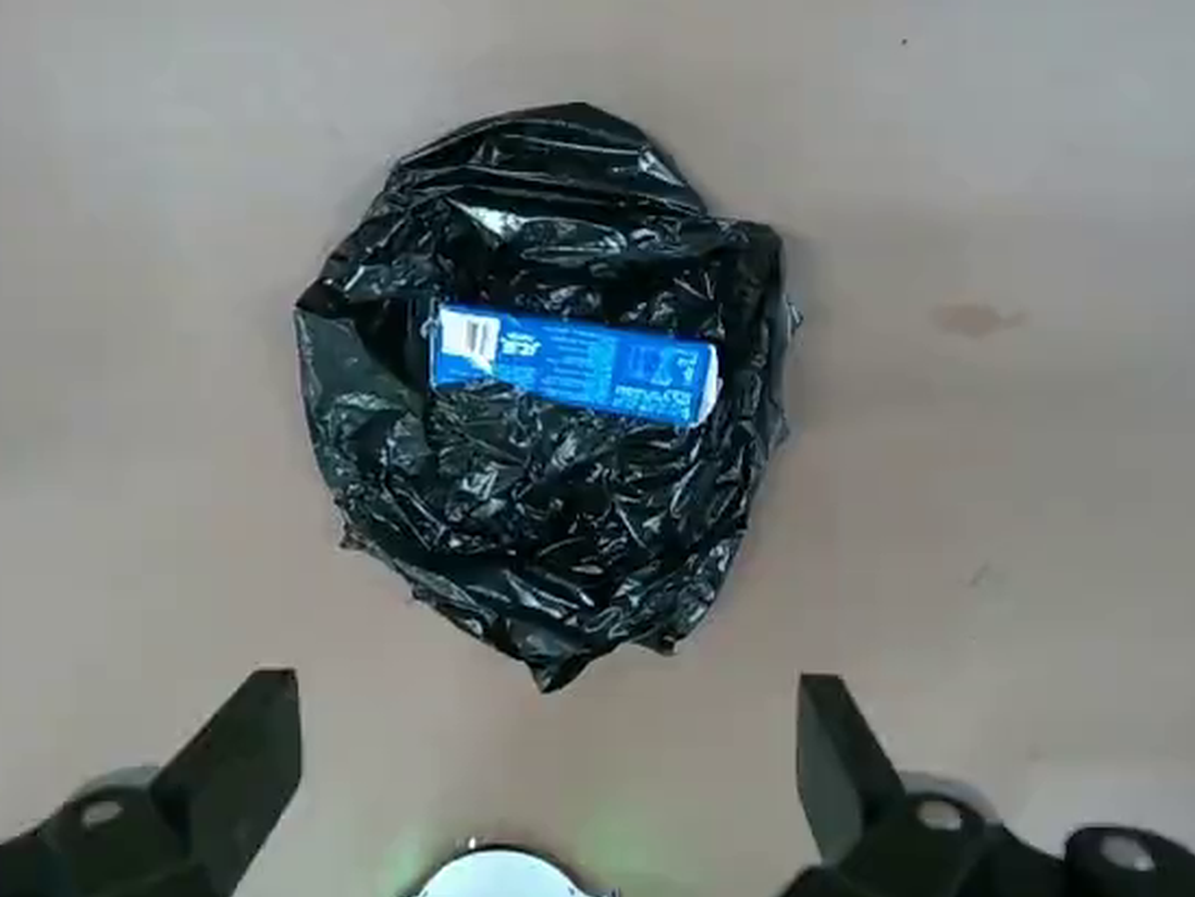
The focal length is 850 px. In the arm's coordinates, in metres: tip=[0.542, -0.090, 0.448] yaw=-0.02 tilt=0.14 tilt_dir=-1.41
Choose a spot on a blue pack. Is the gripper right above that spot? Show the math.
Blue pack: pixel (575, 362)
Going straight down, the gripper lands at: (578, 329)
Offset right in the image ≈ -0.002 m
Offset up in the image ≈ -0.021 m
Image right, in the arm's axes = (cos(yaw), sin(yaw)) = (cos(-0.02), sin(-0.02)) = (1.000, -0.020)
Image up, in the arm's axes = (-sin(yaw), cos(yaw)) = (0.020, 1.000)
Move = offset right * image right + offset up * image up = -0.002 * (1.000, -0.020) + (-0.021) * (0.020, 1.000) = (-0.002, -0.021) m
New position = tip + move = (0.542, -0.090) + (-0.002, -0.021) = (0.540, -0.111) m
Length of the move = sqrt((-0.002)^2 + (-0.021)^2) = 0.021 m
Lined up (within 0.02 m)? 0.021 >= 0.02, so no
